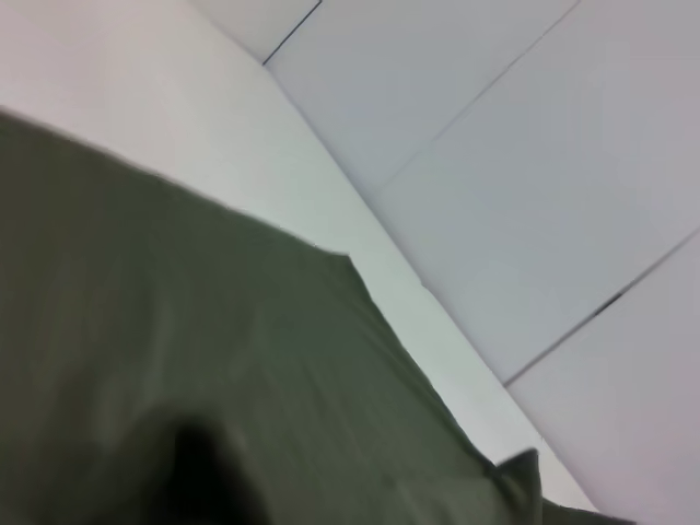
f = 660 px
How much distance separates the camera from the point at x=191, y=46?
Along the camera's viewing axis, the point at x=191, y=46 is 927 mm out.
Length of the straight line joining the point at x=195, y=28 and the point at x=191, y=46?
Going straight from the point at x=195, y=28 to the point at x=191, y=46 covers 112 mm.
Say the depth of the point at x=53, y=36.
The distance between the camera and the point at x=53, y=36 comes out to 549 mm.
